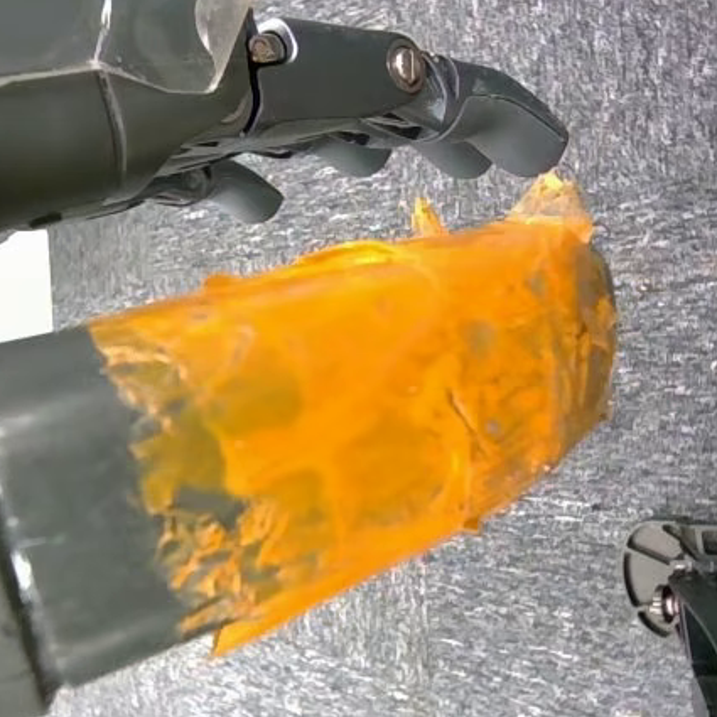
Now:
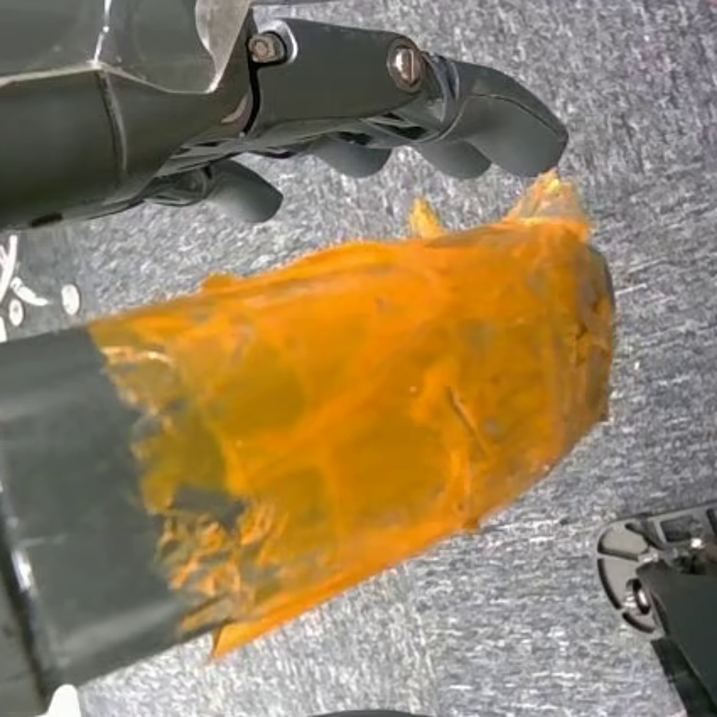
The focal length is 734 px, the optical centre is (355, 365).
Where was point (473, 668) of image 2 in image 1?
[468, 627]
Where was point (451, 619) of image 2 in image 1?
[456, 576]
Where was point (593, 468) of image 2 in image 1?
[639, 460]
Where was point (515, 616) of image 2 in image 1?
[523, 588]
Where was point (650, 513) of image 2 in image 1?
[691, 519]
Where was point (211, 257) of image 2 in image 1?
hidden
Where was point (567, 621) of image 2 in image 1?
[577, 605]
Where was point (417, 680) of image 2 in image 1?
[409, 626]
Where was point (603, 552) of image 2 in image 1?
[632, 547]
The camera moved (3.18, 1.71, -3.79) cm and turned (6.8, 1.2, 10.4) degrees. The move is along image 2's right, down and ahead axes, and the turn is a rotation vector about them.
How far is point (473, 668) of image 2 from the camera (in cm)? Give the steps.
Match in image 1: (468, 627)
Lens distortion: small
Without the rotation = (468, 627) rotated by (-6.8, -1.2, -10.4) degrees = (513, 703)
Disparity in x = 513 − 473 = 40 px
Pixels from centre = 513 − 355 = 158 px
Depth = (focal length × move right − pixels from centre × move ahead) ÷ disparity = (734 × 3.18 − 158 × (-3.79)) ÷ 40 = (2334.12 − (-598.82)) ÷ 40 = 2932.94 ÷ 40 = 73.3 cm
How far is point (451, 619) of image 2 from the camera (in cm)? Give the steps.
Match in image 1: (456, 576)
Lens distortion: small
Without the rotation = (456, 576) rotated by (-6.8, -1.2, -10.4) degrees = (490, 651)
Disparity in x = 490 − 451 = 39 px
Pixels from centre = 490 − 355 = 135 px
Depth = (focal length × move right − pixels from centre × move ahead) ÷ disparity = (734 × 3.18 − 135 × (-3.79)) ÷ 39 = (2334.12 − (-511.65)) ÷ 39 = 2845.77 ÷ 39 = 73.0 cm
